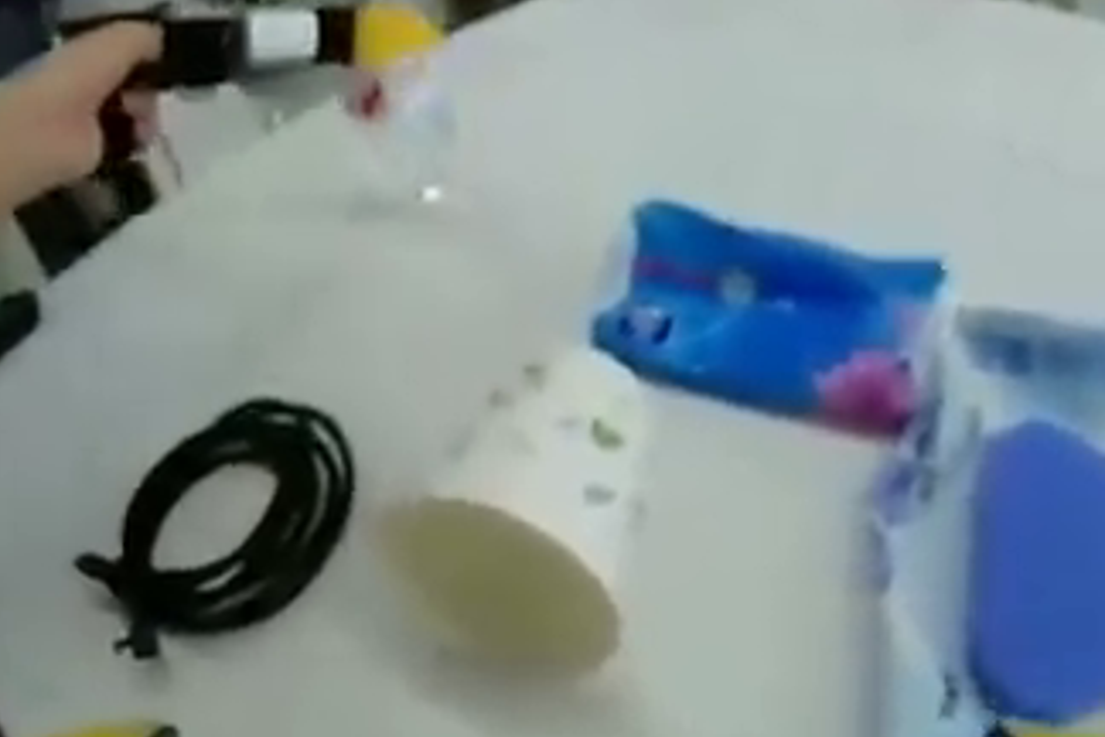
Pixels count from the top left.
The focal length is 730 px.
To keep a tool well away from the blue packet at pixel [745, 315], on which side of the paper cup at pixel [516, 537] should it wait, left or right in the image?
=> Left
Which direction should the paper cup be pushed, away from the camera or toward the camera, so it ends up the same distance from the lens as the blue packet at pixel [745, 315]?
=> Away from the camera
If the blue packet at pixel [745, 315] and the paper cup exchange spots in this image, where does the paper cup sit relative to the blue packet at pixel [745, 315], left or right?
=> Right
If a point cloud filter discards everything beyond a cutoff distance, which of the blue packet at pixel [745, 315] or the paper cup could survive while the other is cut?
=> The paper cup
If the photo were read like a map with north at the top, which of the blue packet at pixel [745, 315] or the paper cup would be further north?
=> The blue packet
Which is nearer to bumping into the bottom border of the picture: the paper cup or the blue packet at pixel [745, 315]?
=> The paper cup
